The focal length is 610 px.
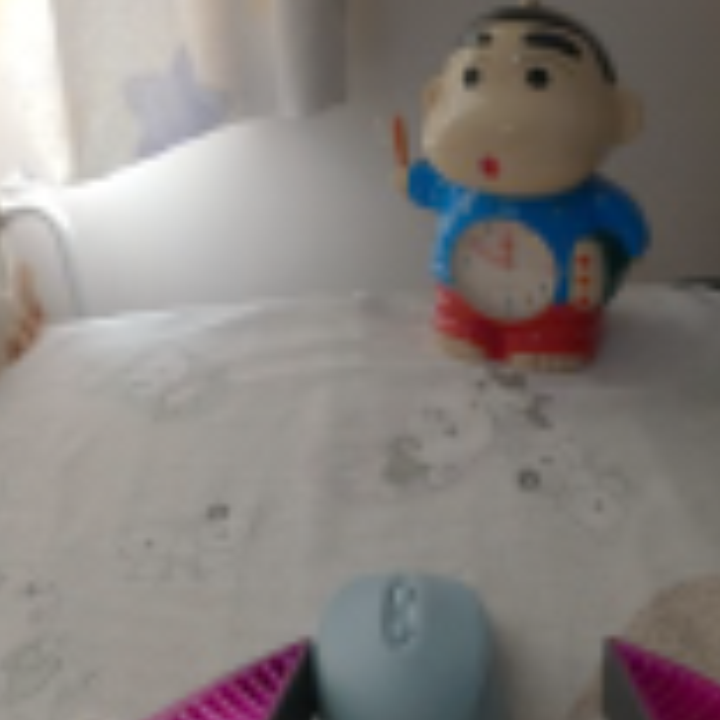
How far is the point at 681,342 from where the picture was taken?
0.373m

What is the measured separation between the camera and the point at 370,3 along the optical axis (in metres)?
0.560

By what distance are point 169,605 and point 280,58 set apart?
1.592ft

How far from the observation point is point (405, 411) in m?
0.336

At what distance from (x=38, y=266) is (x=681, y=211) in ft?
2.610

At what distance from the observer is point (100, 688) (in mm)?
198

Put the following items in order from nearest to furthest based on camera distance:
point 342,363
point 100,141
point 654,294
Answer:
point 342,363
point 654,294
point 100,141

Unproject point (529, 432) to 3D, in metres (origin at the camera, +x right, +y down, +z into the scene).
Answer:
(0.088, 0.038, 0.307)

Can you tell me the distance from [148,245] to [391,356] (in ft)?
1.526

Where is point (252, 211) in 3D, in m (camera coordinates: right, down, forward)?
(-0.129, -0.175, 0.692)

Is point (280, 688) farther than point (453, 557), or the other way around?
point (453, 557)

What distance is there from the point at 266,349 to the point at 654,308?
28.7 cm

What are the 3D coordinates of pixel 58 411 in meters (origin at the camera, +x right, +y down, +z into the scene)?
(-0.209, 0.030, 0.377)

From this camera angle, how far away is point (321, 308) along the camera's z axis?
0.460 meters

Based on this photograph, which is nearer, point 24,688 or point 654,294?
point 24,688

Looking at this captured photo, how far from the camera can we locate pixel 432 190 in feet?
1.211

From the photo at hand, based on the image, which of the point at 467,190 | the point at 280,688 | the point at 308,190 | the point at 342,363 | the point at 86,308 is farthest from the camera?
the point at 86,308

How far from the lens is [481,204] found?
0.329 m

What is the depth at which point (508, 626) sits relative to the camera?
208 mm

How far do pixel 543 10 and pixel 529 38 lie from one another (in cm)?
3.8

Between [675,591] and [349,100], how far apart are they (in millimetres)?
574

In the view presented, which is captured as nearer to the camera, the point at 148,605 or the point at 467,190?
the point at 148,605

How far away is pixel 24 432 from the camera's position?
1.181 feet
